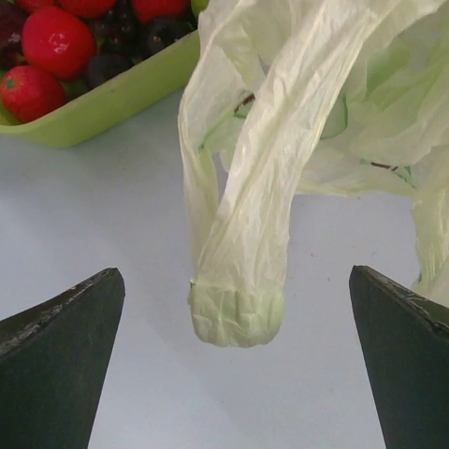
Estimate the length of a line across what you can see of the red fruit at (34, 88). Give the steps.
Physical span ≈ 6.1 cm
Opposite edges: (3, 104), (54, 78)
Span in the image = √((54 − 3)² + (104 − 78)²) = 57 px
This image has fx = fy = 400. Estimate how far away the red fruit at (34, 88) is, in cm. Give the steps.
Depth = focal length × physical span ÷ span in the image = 400 × 6.1 ÷ 57 = 42.8 cm
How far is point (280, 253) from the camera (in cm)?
12.2
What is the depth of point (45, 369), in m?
0.090
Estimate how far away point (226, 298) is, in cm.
11.9
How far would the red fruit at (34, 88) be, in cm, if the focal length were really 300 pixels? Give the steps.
Depth = focal length × physical span ÷ span in the image = 300 × 6.1 ÷ 57 = 32.1 cm
